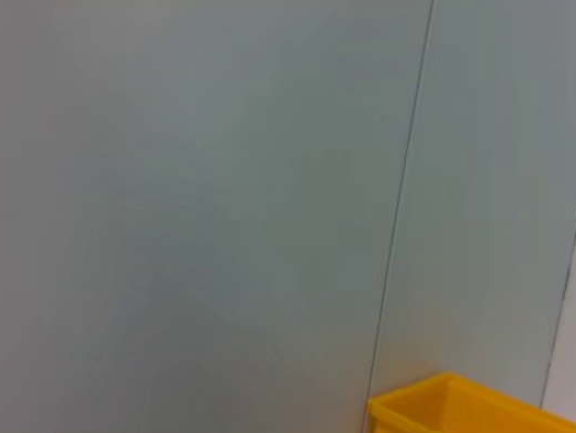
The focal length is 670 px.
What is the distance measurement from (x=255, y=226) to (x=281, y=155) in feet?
0.17

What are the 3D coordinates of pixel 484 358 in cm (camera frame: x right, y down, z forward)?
(21.7, 15.7, 75.8)

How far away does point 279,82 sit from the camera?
0.44 metres

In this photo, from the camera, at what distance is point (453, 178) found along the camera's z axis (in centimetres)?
62.9

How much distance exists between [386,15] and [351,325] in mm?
248

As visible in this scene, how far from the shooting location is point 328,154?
0.49 m

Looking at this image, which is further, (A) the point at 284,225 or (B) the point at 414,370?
(B) the point at 414,370

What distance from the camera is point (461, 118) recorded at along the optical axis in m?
0.61

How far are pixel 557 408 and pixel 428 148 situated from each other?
50.2 centimetres

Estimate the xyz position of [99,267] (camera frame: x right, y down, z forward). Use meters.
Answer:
(-0.107, 0.029, 0.375)

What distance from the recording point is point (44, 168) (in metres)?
0.34

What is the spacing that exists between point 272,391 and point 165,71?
254 millimetres

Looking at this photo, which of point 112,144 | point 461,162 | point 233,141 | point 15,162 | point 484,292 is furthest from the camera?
point 484,292

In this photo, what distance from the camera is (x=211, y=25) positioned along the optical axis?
39.4 cm

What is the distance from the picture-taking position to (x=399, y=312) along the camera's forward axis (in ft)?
2.00

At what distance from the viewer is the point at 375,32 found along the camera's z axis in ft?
1.65

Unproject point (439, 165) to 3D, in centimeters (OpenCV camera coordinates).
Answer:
(13.5, -4.6, 60.6)

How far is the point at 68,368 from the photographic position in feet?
1.23

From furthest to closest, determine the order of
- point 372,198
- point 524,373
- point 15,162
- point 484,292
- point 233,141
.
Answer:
1. point 524,373
2. point 484,292
3. point 372,198
4. point 233,141
5. point 15,162

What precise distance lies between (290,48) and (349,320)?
233mm

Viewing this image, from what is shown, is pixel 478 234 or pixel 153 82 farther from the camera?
pixel 478 234

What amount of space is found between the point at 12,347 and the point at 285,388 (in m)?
0.23

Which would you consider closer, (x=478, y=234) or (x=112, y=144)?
(x=112, y=144)
